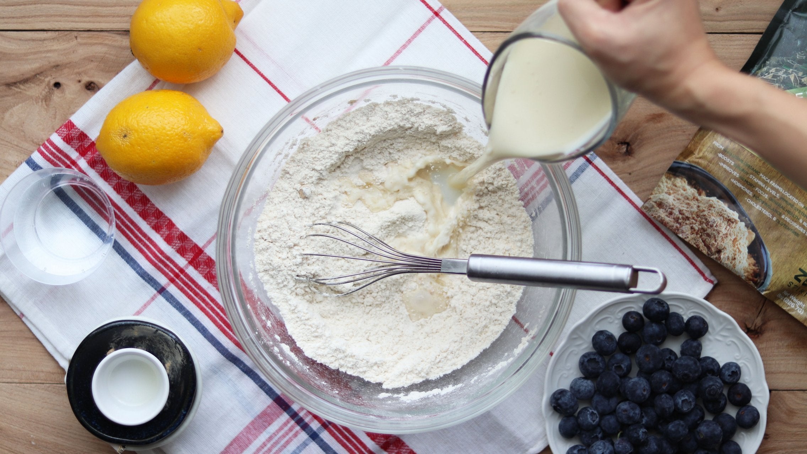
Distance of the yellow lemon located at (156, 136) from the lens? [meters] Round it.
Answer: Approximately 0.42 m.
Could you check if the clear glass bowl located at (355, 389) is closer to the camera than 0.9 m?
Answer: Yes.
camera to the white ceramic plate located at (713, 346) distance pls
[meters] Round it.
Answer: Approximately 0.46 m.
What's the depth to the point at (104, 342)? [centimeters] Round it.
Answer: Approximately 45 cm.
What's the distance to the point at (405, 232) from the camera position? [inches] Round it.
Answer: Approximately 18 in.
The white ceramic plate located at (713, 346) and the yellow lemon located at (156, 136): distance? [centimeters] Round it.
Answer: Approximately 38 cm.
